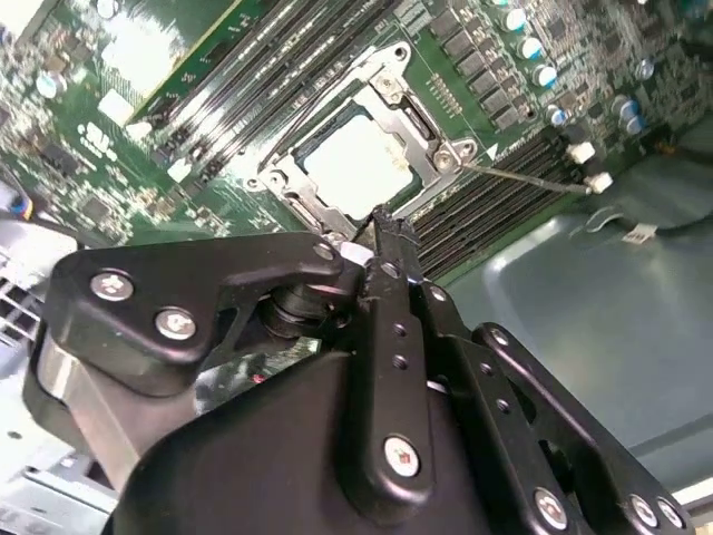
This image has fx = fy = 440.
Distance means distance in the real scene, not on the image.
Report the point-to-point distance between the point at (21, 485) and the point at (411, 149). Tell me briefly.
About 26 centimetres, straight-line.

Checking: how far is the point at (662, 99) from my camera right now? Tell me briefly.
About 21 centimetres from the camera.

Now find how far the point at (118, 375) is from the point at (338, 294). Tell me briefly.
Roughly 6 centimetres in a straight line.

